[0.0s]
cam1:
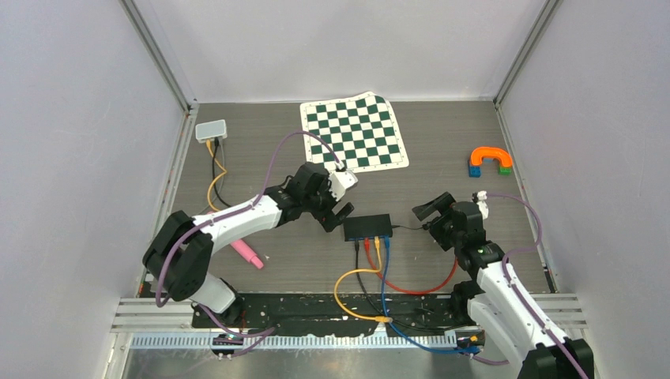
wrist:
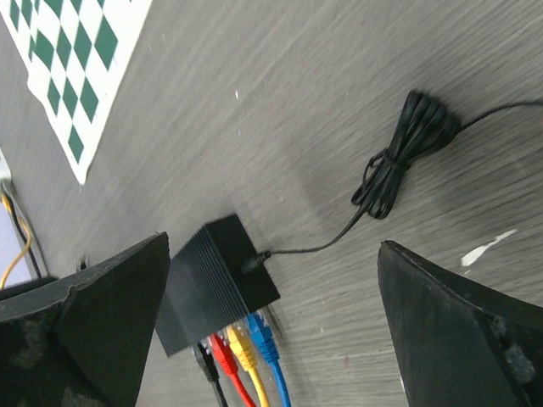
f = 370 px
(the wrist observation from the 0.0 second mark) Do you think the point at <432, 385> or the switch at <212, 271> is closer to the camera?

point at <432, 385>

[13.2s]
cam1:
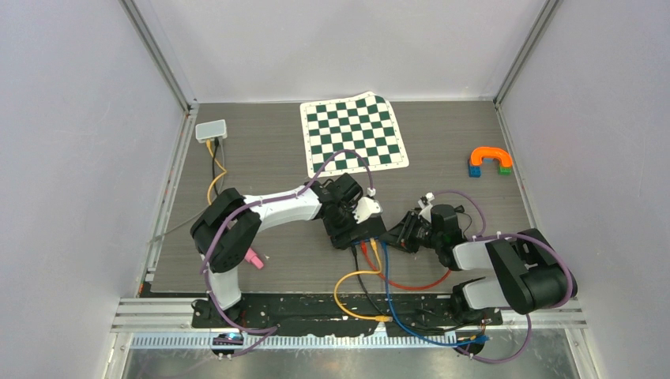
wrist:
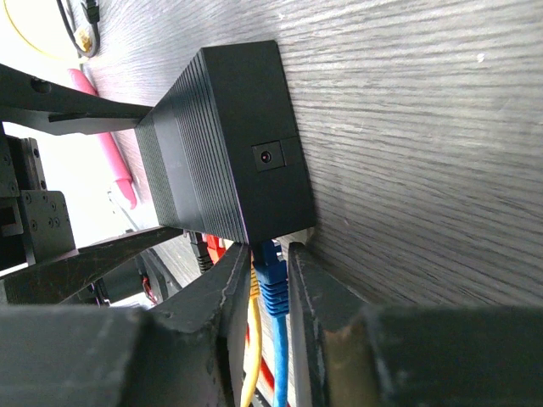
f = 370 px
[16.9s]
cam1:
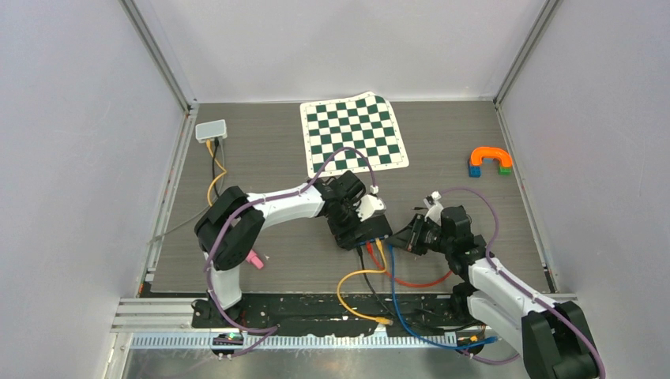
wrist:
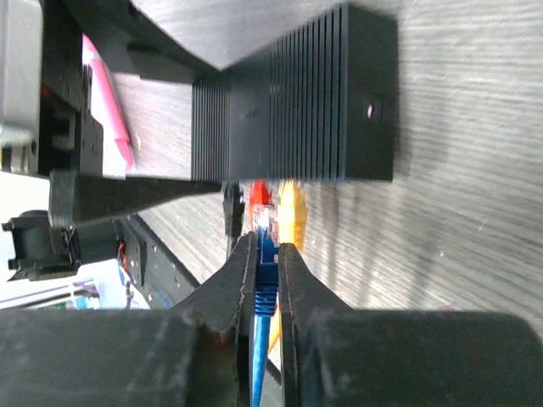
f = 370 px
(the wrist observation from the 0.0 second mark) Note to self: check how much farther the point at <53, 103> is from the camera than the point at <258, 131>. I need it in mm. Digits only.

226

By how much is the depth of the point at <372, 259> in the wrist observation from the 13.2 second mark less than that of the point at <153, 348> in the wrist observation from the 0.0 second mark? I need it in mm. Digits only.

289

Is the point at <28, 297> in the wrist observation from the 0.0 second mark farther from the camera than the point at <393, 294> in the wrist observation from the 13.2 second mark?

No.

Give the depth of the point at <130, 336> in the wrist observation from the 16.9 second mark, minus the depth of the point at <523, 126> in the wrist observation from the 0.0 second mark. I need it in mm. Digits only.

-101

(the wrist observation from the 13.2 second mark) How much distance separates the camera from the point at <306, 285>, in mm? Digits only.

94

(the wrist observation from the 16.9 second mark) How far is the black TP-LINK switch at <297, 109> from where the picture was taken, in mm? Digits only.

161

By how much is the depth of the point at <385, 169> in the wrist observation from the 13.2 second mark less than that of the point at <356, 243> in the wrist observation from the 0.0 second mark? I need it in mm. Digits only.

95

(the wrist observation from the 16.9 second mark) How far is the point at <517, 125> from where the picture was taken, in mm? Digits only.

117

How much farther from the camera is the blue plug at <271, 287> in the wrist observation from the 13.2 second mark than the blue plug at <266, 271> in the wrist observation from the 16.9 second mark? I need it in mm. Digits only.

22

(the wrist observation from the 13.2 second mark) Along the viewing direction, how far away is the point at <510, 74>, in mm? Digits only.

67

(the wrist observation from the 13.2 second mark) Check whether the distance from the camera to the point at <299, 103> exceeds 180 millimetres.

No.

